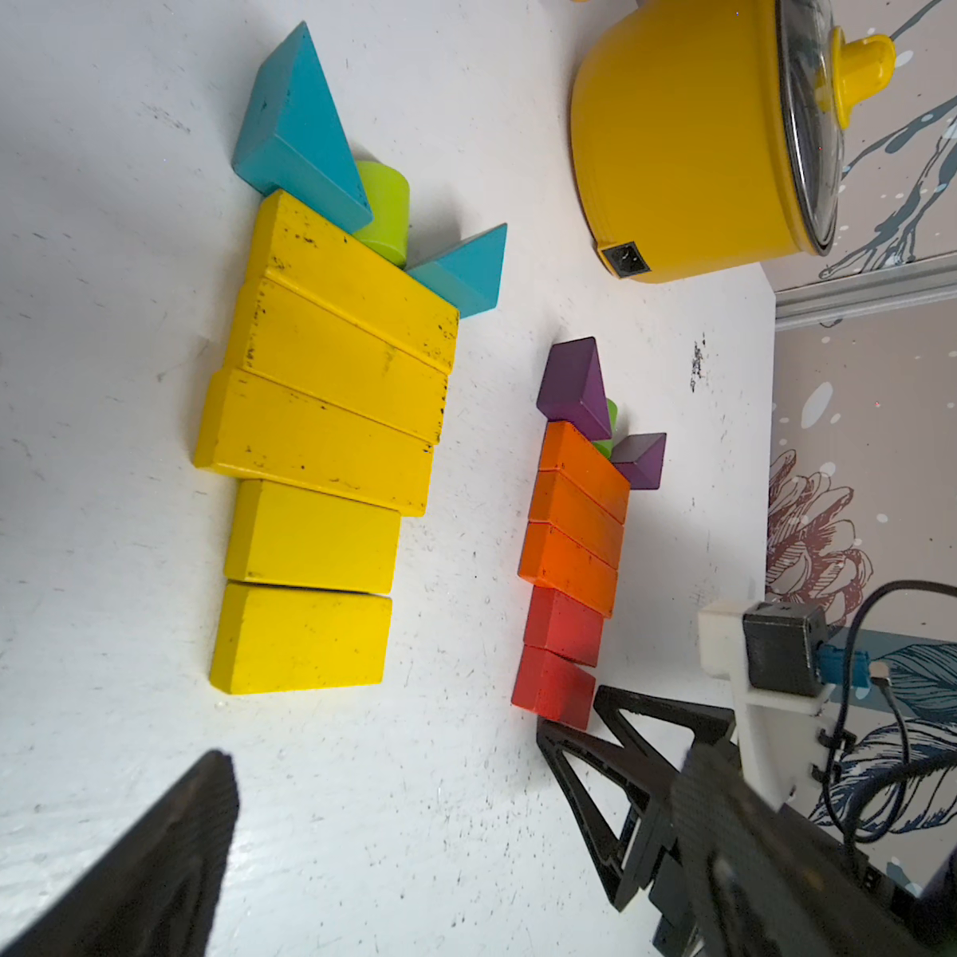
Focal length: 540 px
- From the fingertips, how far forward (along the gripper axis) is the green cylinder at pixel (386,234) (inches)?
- Roughly 6.4in.
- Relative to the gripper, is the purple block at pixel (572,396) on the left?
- No.
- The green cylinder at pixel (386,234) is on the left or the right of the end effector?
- The green cylinder at pixel (386,234)? left.
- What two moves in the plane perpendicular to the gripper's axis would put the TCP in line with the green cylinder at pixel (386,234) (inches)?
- The gripper should go 1.0in to the left and 2.7in up.
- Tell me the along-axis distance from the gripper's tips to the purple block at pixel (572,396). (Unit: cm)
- 22.0cm from the fingertips.
